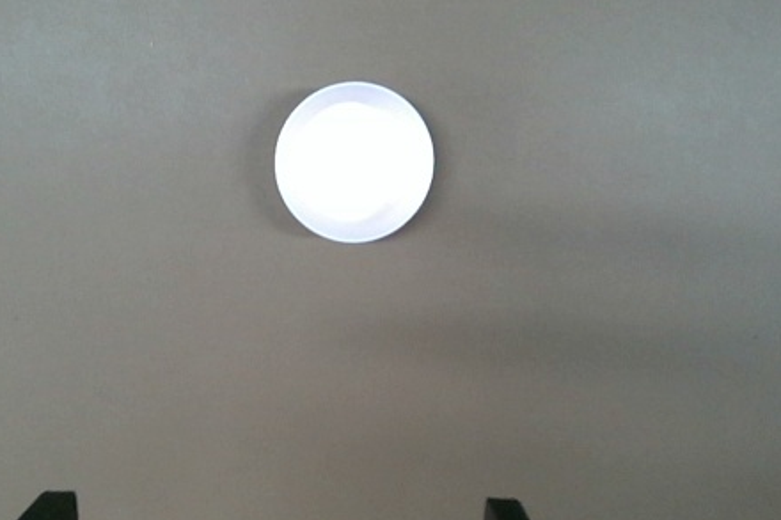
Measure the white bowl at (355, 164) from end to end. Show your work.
Physical span ≈ 12.3 cm
Edges: (355, 82), (355, 244)
Span in pixels = 244 − 82 = 162 px
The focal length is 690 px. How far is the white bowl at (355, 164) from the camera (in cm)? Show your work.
Depth = focal length × physical span ÷ span in pixels = 690 × 12.3 ÷ 162 = 52.4 cm
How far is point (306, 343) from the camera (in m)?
0.59
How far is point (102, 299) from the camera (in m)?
0.58
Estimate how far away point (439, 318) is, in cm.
58.7
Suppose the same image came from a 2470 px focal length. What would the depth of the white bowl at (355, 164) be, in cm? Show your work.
Depth = focal length × physical span ÷ span in pixels = 2470 × 12.3 ÷ 162 = 187.5 cm
